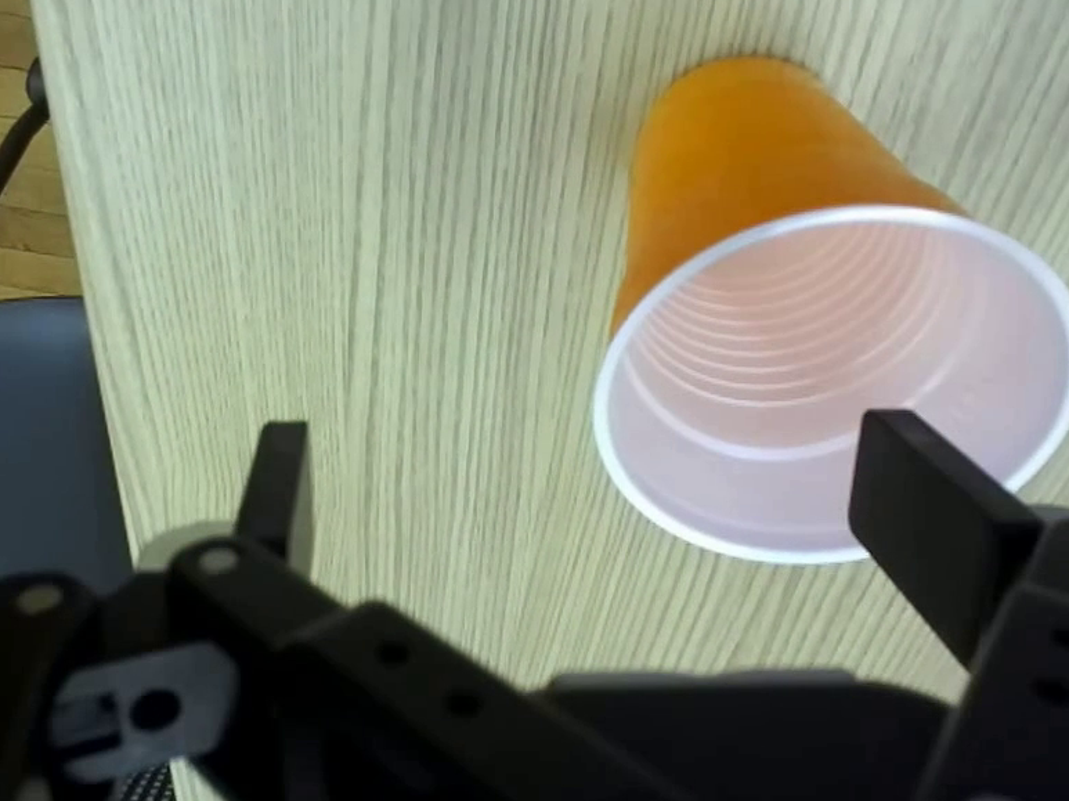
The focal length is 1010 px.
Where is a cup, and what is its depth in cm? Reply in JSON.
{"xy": [823, 299], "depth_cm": 25.3}
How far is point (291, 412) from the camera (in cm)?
37.6
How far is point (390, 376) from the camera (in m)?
0.361
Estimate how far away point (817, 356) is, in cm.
24.9
